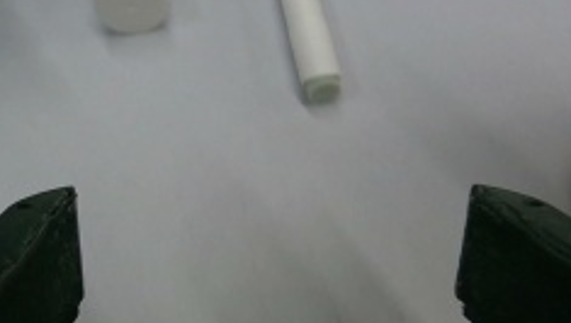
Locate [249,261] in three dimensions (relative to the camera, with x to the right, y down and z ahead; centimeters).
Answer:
(-1.0, 2.7, 14.2)

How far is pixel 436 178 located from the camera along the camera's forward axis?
15.4 centimetres

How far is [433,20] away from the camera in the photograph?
186 millimetres

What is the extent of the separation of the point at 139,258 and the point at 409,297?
0.072 m

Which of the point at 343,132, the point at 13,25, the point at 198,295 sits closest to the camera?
the point at 198,295

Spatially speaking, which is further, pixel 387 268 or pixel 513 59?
pixel 513 59

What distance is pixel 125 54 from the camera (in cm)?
18.0

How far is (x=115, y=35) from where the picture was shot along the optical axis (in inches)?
7.29

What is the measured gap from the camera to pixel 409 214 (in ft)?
0.488

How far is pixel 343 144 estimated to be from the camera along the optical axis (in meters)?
0.161

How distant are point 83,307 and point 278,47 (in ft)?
0.340

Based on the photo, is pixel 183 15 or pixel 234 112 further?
pixel 183 15

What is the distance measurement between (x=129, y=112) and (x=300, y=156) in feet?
0.187

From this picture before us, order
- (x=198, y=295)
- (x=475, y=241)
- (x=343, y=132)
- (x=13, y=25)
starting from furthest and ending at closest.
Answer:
(x=13, y=25), (x=343, y=132), (x=198, y=295), (x=475, y=241)

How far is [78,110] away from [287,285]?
90 mm

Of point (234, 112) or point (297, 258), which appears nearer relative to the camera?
point (297, 258)

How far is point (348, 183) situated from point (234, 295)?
4.6 cm

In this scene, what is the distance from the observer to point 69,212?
8.5 cm

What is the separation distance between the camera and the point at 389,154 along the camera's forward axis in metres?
0.159

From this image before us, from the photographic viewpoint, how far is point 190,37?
0.184m

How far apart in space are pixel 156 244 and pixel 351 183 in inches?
2.27

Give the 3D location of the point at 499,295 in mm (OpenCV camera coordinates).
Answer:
(34, 22, 90)

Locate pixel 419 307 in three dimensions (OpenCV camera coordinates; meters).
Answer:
(0.033, 0.037, 0.136)
